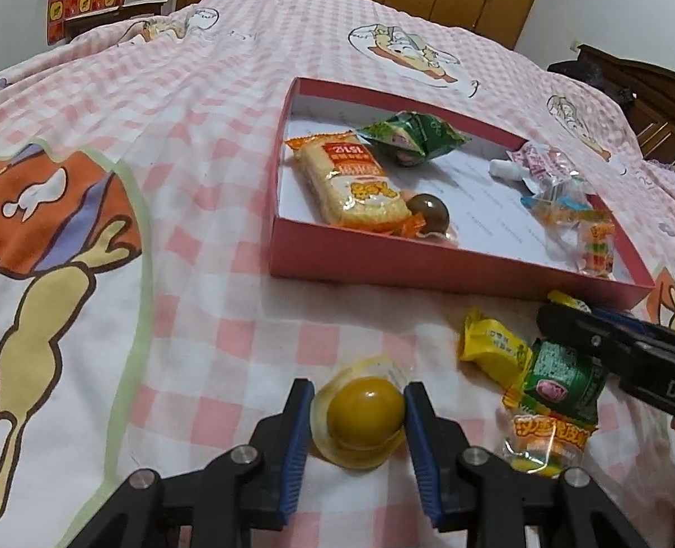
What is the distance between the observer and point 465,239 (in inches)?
7.55

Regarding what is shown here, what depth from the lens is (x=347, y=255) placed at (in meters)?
0.14

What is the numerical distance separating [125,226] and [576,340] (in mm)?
218

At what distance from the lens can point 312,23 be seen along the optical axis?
556 millimetres

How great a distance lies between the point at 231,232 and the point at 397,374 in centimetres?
9.7

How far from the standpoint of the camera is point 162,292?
12.7 centimetres

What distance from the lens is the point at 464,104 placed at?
45.8 cm

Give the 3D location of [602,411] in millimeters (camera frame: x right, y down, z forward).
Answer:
(149, 74, 138)

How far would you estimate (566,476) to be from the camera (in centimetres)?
5.6

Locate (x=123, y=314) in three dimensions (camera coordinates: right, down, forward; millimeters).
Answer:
(-87, 15, 118)

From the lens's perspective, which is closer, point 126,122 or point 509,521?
point 509,521

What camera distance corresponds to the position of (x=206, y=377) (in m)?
0.11

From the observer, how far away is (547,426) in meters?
0.11

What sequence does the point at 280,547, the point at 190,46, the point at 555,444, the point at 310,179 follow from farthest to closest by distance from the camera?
the point at 190,46 → the point at 310,179 → the point at 555,444 → the point at 280,547

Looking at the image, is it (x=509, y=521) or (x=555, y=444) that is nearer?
(x=509, y=521)

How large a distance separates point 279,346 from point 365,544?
8.0 centimetres

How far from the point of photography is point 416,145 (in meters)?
0.21

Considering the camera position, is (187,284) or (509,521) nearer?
(509,521)

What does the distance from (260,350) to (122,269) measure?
0.238ft

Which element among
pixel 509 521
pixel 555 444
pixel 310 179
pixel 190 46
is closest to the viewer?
pixel 509 521

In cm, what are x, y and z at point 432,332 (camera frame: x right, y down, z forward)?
(4.2, 2.6, 14.6)

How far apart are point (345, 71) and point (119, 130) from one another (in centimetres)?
32.4

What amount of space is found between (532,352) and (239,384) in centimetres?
13.5
